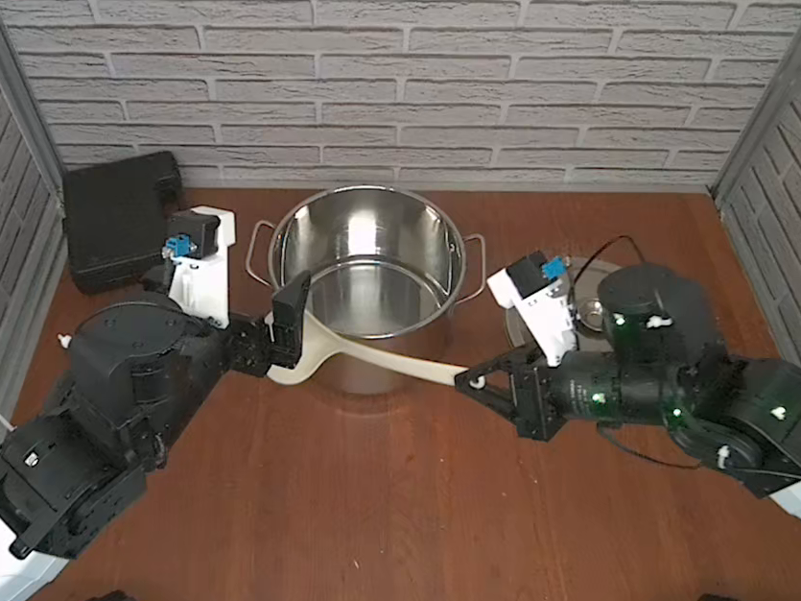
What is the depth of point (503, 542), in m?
0.856
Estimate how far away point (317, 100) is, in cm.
113.8
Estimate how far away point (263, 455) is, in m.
0.923
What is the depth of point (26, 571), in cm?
42.1
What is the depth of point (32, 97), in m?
1.108
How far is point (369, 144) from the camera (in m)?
1.191
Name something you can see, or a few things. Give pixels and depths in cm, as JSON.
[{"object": "black plastic tool case", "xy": [110, 200], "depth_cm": 113.4}]
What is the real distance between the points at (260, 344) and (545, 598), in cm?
51.6
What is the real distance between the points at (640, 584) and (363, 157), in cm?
75.5
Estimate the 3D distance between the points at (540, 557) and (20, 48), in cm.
101.6
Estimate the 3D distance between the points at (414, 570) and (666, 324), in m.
0.507
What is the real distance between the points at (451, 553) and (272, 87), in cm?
73.5
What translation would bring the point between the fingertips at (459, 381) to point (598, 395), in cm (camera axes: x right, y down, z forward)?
9.4, -0.8, -10.4
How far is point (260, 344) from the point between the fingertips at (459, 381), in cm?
20.1
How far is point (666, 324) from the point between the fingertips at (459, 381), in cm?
22.0
